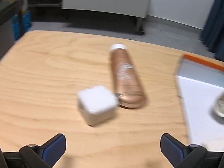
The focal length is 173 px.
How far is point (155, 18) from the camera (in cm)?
158.9
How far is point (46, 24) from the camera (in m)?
1.23
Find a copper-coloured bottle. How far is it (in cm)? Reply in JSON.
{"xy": [127, 77], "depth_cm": 25.7}
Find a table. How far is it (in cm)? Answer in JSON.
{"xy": [26, 86], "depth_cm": 23.8}
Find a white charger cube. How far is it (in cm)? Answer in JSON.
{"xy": [96, 105], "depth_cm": 19.9}
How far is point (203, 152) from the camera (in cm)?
8.9
